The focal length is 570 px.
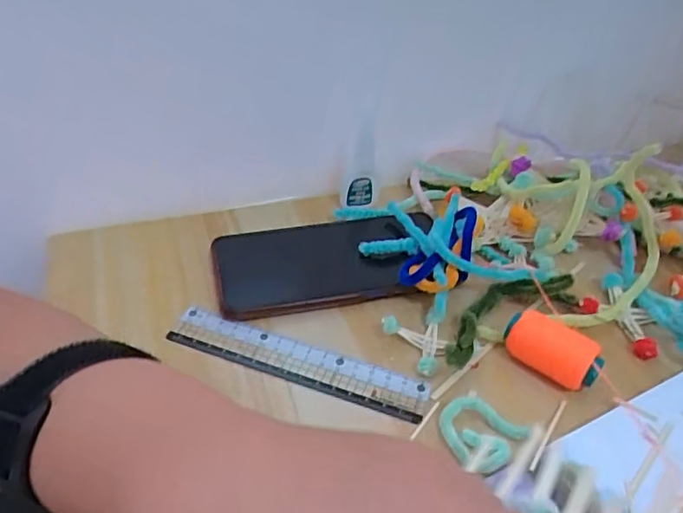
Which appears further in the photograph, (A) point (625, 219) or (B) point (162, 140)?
(A) point (625, 219)

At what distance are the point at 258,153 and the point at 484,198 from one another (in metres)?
0.190

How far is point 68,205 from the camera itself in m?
0.436

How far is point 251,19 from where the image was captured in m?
0.189

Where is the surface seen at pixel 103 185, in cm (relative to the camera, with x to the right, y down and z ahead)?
(-17.5, -5.2, 42.2)

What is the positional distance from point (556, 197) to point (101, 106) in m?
0.332

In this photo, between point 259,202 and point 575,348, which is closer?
point 575,348

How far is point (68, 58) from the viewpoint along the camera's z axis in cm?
29.8

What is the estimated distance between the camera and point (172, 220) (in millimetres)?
430

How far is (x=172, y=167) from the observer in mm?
396

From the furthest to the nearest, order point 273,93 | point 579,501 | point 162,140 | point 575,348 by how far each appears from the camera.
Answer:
1. point 162,140
2. point 575,348
3. point 273,93
4. point 579,501

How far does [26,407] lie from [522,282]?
0.294 metres

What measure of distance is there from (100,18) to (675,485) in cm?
34.6

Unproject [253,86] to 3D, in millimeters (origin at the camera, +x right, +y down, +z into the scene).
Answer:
(-42, -81, 274)

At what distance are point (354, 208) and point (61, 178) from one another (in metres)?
0.214

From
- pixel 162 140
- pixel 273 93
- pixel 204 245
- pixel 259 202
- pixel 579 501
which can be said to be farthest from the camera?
pixel 259 202

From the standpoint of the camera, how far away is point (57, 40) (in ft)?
0.939

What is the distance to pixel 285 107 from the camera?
309 mm

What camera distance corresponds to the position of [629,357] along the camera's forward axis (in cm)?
35.9

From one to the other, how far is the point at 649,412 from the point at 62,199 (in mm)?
416

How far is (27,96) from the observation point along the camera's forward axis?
0.344 m

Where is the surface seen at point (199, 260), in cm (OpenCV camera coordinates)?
(-9.8, 0.3, 39.7)

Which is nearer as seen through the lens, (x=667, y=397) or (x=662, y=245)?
(x=667, y=397)
